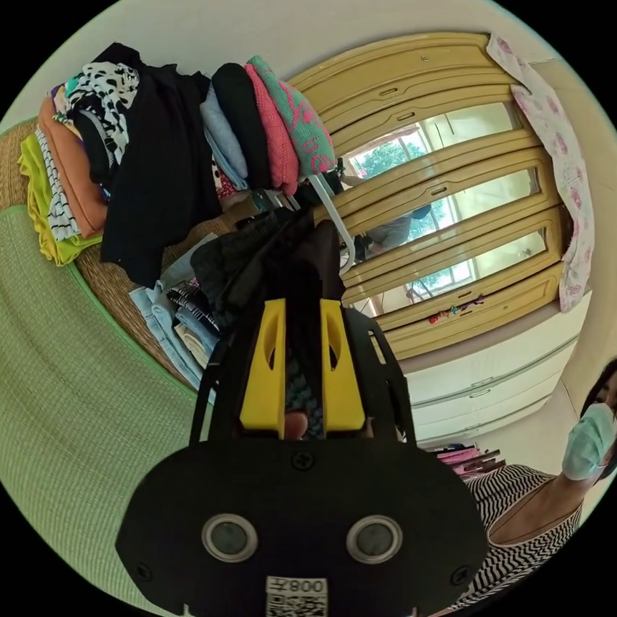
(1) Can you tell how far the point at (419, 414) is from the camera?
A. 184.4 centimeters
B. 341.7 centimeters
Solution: A. 184.4 centimeters
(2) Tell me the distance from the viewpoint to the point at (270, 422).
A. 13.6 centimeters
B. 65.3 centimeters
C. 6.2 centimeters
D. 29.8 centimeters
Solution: C. 6.2 centimeters
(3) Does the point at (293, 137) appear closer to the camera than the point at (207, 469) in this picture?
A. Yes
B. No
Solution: B. No
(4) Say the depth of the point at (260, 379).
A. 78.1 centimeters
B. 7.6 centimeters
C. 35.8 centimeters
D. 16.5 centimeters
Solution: B. 7.6 centimeters
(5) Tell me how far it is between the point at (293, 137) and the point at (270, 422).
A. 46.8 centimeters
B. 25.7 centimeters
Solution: A. 46.8 centimeters
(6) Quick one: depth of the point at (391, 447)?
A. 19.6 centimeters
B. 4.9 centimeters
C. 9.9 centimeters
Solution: B. 4.9 centimeters
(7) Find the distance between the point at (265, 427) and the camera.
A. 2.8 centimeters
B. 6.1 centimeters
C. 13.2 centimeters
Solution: B. 6.1 centimeters
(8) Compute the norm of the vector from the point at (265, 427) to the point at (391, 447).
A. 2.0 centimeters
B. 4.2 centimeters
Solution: B. 4.2 centimeters
